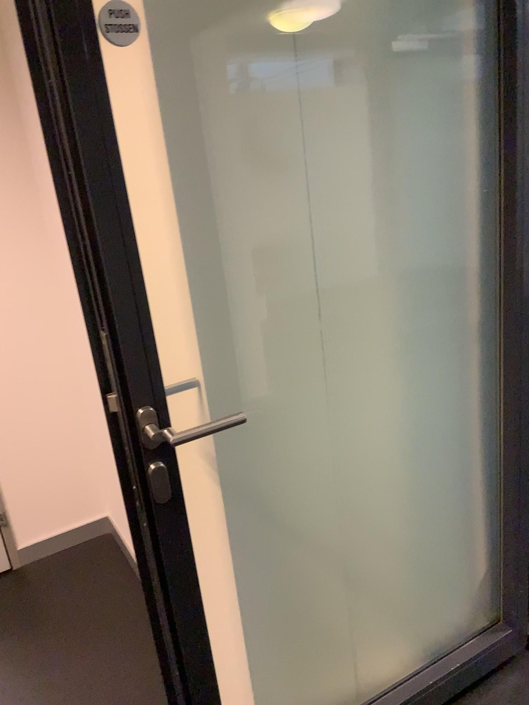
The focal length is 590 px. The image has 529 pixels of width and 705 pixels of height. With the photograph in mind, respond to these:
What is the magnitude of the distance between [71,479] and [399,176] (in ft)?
6.26

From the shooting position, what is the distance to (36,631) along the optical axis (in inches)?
80.8

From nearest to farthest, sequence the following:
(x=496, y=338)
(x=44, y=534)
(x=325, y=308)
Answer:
(x=325, y=308) → (x=496, y=338) → (x=44, y=534)

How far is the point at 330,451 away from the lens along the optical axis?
132cm

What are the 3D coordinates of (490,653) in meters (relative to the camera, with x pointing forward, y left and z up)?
(1.60, -0.62, -0.84)

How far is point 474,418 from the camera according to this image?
1.54 metres

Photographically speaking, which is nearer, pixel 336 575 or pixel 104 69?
pixel 104 69

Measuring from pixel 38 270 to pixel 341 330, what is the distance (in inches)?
54.9

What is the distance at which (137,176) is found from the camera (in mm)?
1083

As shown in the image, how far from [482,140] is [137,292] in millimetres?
879

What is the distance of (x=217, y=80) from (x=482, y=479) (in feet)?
3.99

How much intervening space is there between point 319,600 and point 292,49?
1.19 meters

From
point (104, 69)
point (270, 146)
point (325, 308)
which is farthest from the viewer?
point (325, 308)

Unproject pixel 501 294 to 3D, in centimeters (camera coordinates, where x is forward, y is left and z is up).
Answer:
(143, -58, 12)

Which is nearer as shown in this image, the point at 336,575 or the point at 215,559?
the point at 215,559

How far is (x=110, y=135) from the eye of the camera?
2.74 feet

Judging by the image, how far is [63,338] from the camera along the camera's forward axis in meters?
2.34

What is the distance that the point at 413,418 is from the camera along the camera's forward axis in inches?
56.4

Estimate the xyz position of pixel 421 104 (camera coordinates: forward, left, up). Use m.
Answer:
(1.25, -0.34, 0.51)

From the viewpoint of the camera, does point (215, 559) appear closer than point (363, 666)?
Yes

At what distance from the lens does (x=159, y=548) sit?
3.39ft

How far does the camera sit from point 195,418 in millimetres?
1172

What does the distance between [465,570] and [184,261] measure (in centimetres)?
120
